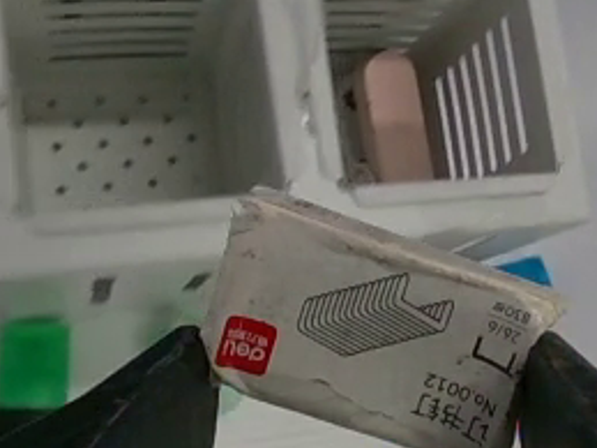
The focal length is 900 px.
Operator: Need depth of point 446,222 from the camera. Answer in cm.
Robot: Around 27.7 cm.
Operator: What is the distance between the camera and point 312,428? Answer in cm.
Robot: Around 38.5 cm.
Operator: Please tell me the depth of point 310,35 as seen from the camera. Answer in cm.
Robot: Around 27.7 cm.
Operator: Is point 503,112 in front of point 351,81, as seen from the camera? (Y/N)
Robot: Y.
